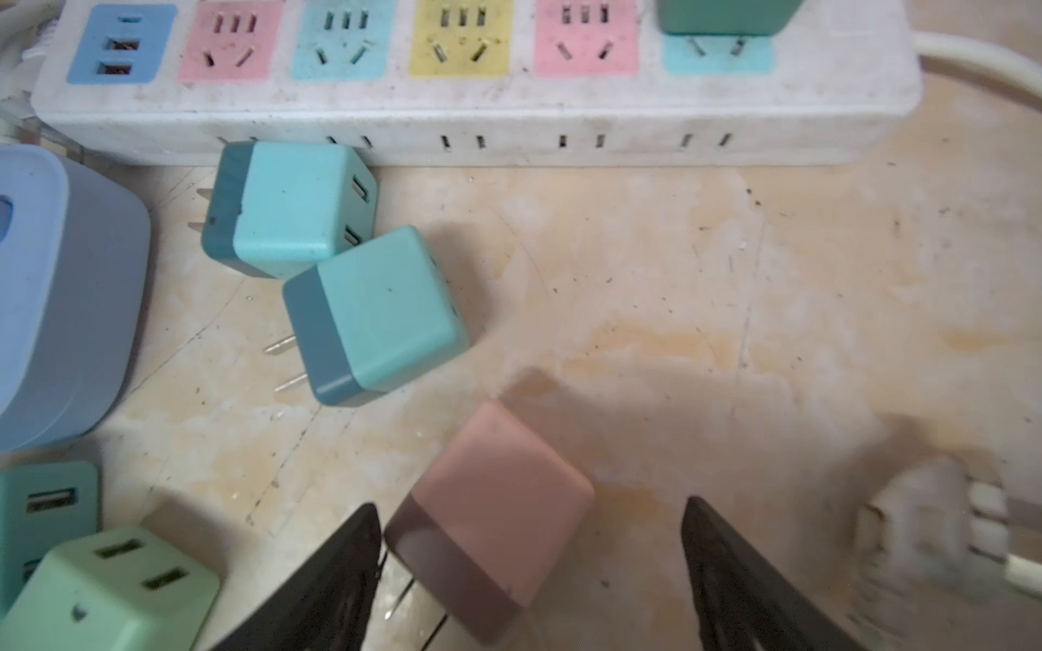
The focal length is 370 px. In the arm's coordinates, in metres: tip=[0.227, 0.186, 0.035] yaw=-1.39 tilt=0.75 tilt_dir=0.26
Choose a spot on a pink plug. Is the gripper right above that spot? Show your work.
Pink plug: at (491, 519)
Where the gripper would land: (523, 525)
Gap right in the picture ≈ -0.009 m
Gap up in the picture ≈ 0.002 m
Picture right, in the arm's axes = (cos(yaw), sin(yaw)) = (cos(-1.39), sin(-1.39)) = (0.180, -0.984)
Picture up, in the arm's axes = (-sin(yaw), cos(yaw)) = (0.984, 0.180)
Move = gap right × picture right + gap up × picture up = -0.009 × (0.180, -0.984) + 0.002 × (0.984, 0.180) = (0.000, 0.009) m
Target = tip + move = (0.227, 0.186) + (0.000, 0.009) = (0.227, 0.195) m
Length of the move = √(0.000² + 0.009²) = 0.009 m
Lined up (within 0.02 m)? 0.009 < 0.02, so yes
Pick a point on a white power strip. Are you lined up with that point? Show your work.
White power strip: at (478, 112)
Where the gripper would land: (523, 525)
Gap right in the picture ≈ -0.015 m
Gap up in the picture ≈ 0.115 m
Picture right, in the arm's axes = (cos(yaw), sin(yaw)) = (cos(-1.39), sin(-1.39)) = (0.180, -0.984)
Picture up, in the arm's axes = (-sin(yaw), cos(yaw)) = (0.984, 0.180)
Move = gap right × picture right + gap up × picture up = -0.015 × (0.180, -0.984) + 0.115 × (0.984, 0.180) = (0.110, 0.035) m
Target = tip + move = (0.227, 0.186) + (0.110, 0.035) = (0.337, 0.221) m
Length of the move = √(0.110² + 0.035²) = 0.115 m
Lined up (within 0.02 m)? 0.115 ≥ 0.02, so no
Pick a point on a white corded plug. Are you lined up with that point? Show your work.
White corded plug: at (931, 524)
Where the gripper would land: (523, 525)
Gap right in the picture ≈ 0.104 m
Gap up in the picture ≈ 0.000 m
Picture right, in the arm's axes = (cos(yaw), sin(yaw)) = (cos(-1.39), sin(-1.39)) = (0.180, -0.984)
Picture up, in the arm's axes = (-sin(yaw), cos(yaw)) = (0.984, 0.180)
Move = gap right × picture right + gap up × picture up = 0.104 × (0.180, -0.984) + 0.000 × (0.984, 0.180) = (0.019, -0.102) m
Target = tip + move = (0.227, 0.186) + (0.019, -0.102) = (0.246, 0.084) m
Length of the move = √(0.019² + (-0.102)²) = 0.104 m
Lined up (within 0.02 m)? 0.104 ≥ 0.02, so no
